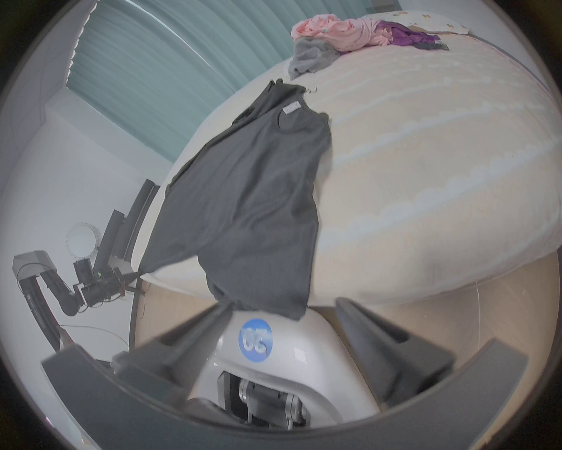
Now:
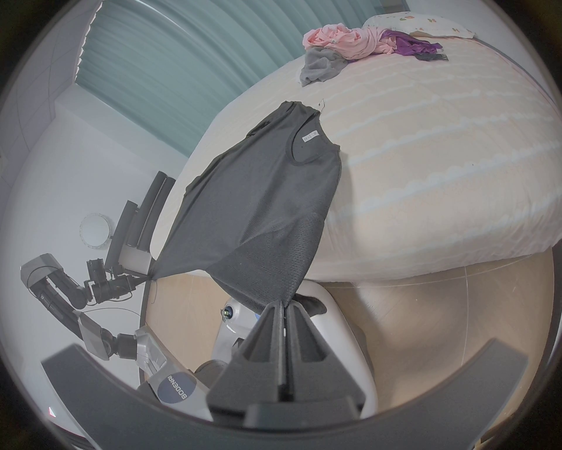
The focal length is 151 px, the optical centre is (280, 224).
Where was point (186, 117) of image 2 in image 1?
[174, 123]
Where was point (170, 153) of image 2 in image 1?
[159, 161]
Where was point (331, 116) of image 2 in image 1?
[325, 101]
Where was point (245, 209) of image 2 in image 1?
[214, 221]
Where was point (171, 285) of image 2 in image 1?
[159, 299]
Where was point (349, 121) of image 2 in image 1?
[349, 104]
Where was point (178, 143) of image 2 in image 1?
[166, 150]
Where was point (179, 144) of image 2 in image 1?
[168, 151]
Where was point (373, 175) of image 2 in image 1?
[395, 167]
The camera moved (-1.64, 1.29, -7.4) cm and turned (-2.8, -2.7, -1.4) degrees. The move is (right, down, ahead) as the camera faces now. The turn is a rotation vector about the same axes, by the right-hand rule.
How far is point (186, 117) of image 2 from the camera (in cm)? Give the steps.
In image 1: (174, 123)
Lens distortion: too large to triangulate
Depth by eye ~ 159.4 cm
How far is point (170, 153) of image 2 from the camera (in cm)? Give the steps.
In image 1: (159, 161)
Lens distortion: too large to triangulate
Depth by eye ~ 202.4 cm
